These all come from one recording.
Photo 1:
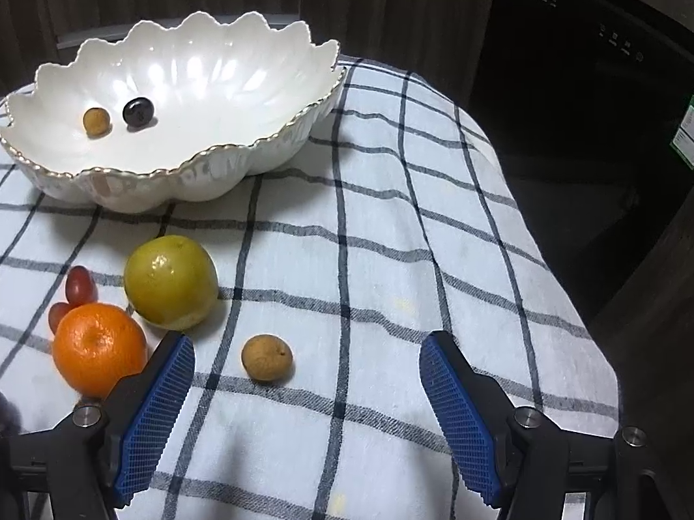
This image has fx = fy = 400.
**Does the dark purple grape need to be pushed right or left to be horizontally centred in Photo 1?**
right

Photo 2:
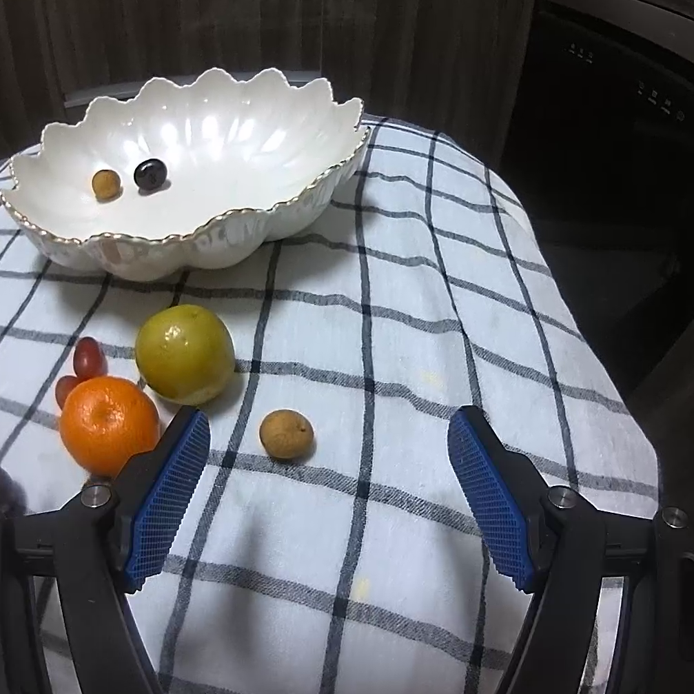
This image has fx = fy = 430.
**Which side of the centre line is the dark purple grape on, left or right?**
left

